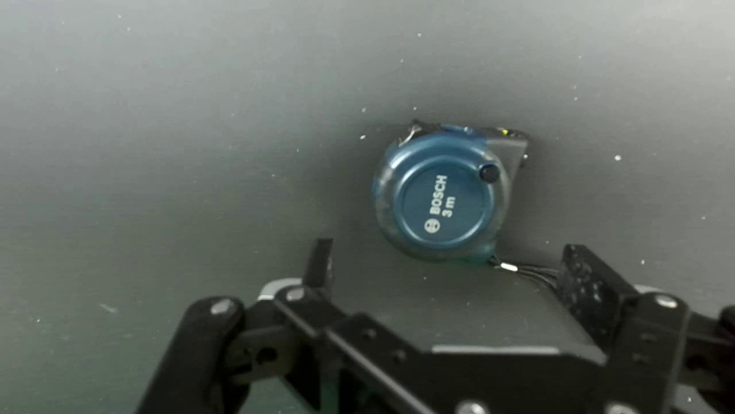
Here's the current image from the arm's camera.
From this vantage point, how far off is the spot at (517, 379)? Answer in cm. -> 8.8 centimetres
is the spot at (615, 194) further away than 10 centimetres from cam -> yes
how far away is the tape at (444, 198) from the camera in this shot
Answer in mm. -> 174 millimetres
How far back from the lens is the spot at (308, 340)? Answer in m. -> 0.100 metres
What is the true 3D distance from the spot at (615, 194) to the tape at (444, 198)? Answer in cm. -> 9.5 centimetres
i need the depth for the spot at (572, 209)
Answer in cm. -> 21.1 centimetres
